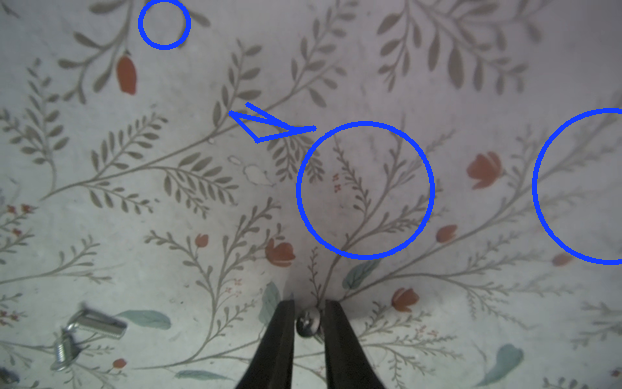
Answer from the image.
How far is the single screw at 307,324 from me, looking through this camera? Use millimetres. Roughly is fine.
97

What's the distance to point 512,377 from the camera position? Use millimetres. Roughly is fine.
103

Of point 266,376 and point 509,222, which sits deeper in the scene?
point 509,222

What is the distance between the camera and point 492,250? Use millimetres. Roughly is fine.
86

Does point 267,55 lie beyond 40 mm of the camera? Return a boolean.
True

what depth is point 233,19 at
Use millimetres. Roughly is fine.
68

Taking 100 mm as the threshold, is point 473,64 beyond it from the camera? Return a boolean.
False

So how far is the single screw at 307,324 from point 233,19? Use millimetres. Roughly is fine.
111

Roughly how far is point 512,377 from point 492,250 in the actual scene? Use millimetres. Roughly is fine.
68

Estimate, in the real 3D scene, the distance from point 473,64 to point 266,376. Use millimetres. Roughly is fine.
106

